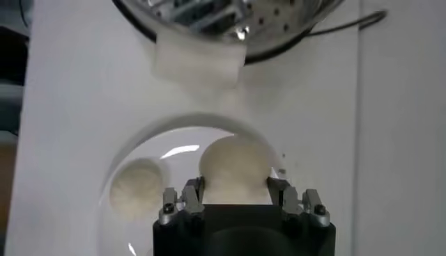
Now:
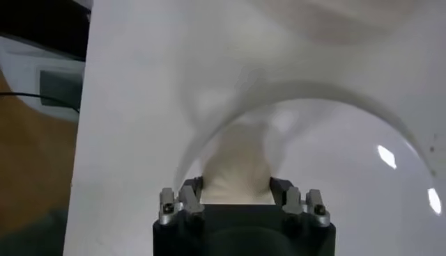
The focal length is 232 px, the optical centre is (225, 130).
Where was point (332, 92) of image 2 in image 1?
[215, 119]
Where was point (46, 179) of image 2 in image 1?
out of view
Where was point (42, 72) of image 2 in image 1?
out of view
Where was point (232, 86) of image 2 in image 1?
[142, 118]
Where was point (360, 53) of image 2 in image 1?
[233, 92]
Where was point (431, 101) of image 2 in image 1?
[281, 123]
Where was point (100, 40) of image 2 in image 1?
[34, 85]
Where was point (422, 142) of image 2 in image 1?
[277, 150]
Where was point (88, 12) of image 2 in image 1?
[26, 38]
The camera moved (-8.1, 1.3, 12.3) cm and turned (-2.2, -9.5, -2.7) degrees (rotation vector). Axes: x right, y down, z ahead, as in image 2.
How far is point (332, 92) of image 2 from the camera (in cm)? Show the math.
Match in image 1: (215, 119)
Lens distortion: small
Corrected for the turn = (215, 119) rotated by (2.2, 9.5, 2.7) degrees = (254, 110)
Disparity in x = 254 − 332 = -78 px
Pixels from centre = 254 − 225 = 29 px
Depth = (focal length × move right − pixels from centre × move ahead) / disparity = (232 × (-8.1) − 29 × 12.3) / (-78) = (-1879.2 − 356.7) / (-78) = -2235.9 / (-78) = 28.7 cm
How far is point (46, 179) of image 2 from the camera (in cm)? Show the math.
Match in image 1: out of view, so can't triangulate
Depth by eye ≈ 107.6 cm
